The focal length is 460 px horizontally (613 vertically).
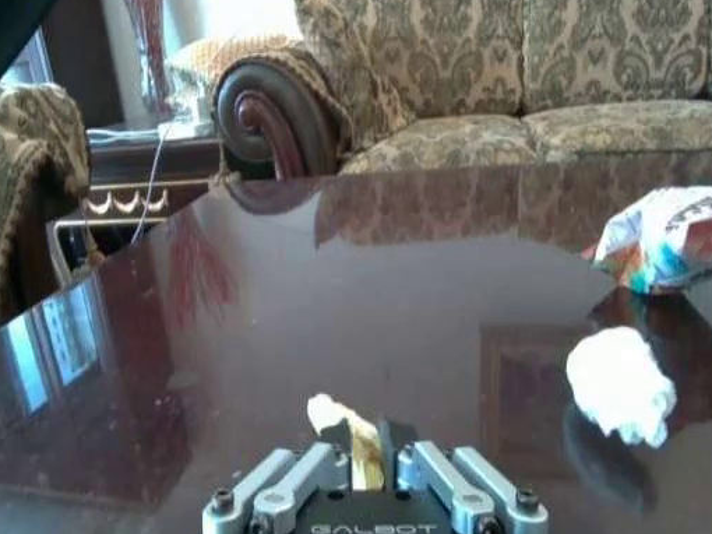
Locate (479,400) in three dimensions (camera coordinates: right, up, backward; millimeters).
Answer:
(70, -57, -261)

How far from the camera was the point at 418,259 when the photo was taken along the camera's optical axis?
1.464 feet

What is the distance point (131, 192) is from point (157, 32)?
82.4 centimetres

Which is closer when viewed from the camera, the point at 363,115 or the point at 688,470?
the point at 688,470

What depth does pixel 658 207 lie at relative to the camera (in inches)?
12.74

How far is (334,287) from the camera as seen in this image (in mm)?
412

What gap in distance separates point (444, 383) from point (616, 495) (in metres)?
0.10

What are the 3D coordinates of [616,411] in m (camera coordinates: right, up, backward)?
(0.125, -0.052, -0.222)

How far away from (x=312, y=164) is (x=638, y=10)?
1083 mm

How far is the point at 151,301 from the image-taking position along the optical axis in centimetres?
42.5

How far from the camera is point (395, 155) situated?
3.822ft

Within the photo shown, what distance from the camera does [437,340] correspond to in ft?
1.05

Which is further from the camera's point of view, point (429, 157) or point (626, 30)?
point (626, 30)

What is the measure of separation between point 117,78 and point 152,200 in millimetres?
1126

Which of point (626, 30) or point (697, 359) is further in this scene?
point (626, 30)

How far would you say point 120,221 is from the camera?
146.5 cm

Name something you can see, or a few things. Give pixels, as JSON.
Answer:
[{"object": "small whitish paper scrap", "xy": [334, 415]}]

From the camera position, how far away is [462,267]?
41.9 centimetres
